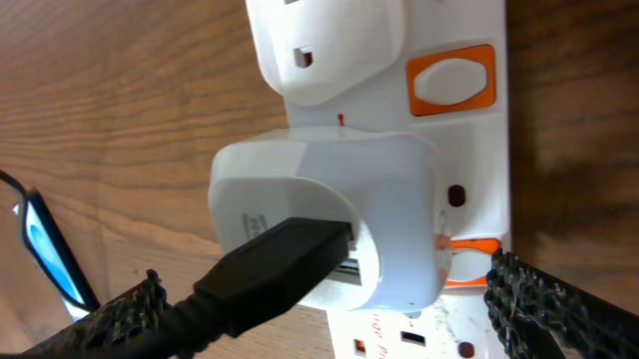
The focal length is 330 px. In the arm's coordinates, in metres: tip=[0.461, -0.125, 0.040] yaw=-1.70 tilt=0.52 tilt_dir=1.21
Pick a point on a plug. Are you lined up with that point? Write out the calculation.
Plug: at (351, 176)
Going straight down, the gripper lands at: (376, 227)
Offset right in the picture ≈ 0.012 m (measured parallel to the ground, though from here the point appears left of the landing spot)
Offset up in the picture ≈ 0.041 m
Picture right, in the arm's axes = (cos(yaw), sin(yaw)) = (cos(-1.70), sin(-1.70)) = (-0.129, -0.992)
Picture up, in the arm's axes = (-sin(yaw), cos(yaw)) = (0.992, -0.129)
Move = offset right · picture right + offset up · picture up = 0.012 · (-0.129, -0.992) + 0.041 · (0.992, -0.129) = (0.039, -0.017) m
Goal = tip + move = (0.461, -0.125) + (0.039, -0.017) = (0.500, -0.142) m
Length of the move = √(0.039² + (-0.017)²) = 0.043 m
Lined up (within 0.02 m)? 0.043 ≥ 0.02, so no
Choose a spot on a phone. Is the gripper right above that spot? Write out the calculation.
Phone: at (45, 242)
Going straight down, the gripper lands at: (376, 227)
Offset right in the picture ≈ -0.358 m
Offset up in the picture ≈ -0.108 m
Picture right, in the arm's axes = (cos(yaw), sin(yaw)) = (cos(-1.70), sin(-1.70)) = (-0.129, -0.992)
Picture up, in the arm's axes = (-sin(yaw), cos(yaw)) = (0.992, -0.129)
Move = offset right · picture right + offset up · picture up = -0.358 · (-0.129, -0.992) + (-0.108) · (0.992, -0.129) = (-0.061, 0.369) m
Goal = tip + move = (0.461, -0.125) + (-0.061, 0.369) = (0.400, 0.244) m
Length of the move = √((-0.061)² + 0.369²) = 0.374 m
Lined up (within 0.02 m)? 0.374 ≥ 0.02, so no
